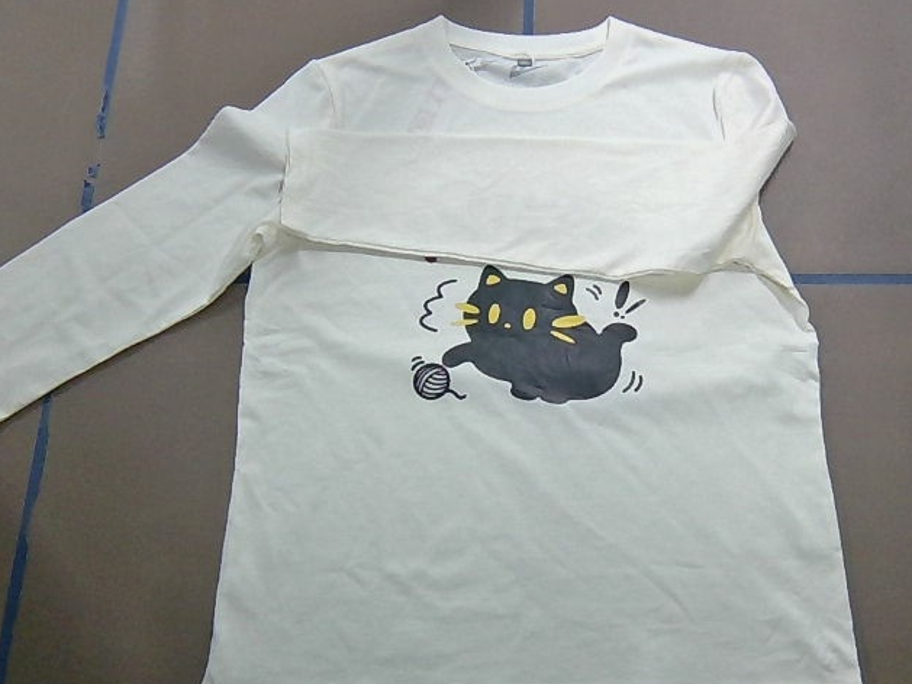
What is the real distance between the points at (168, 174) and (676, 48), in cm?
49.3
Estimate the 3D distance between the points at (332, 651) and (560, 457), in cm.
23.6
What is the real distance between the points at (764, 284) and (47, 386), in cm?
62.0
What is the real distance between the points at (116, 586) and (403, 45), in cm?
56.0
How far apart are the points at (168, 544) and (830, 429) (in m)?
0.55
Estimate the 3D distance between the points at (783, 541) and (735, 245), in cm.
26.5
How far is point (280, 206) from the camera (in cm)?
90.4
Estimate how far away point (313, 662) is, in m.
0.78
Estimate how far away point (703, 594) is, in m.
0.80
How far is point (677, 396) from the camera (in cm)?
85.4
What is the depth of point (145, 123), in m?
0.94
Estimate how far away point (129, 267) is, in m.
0.90
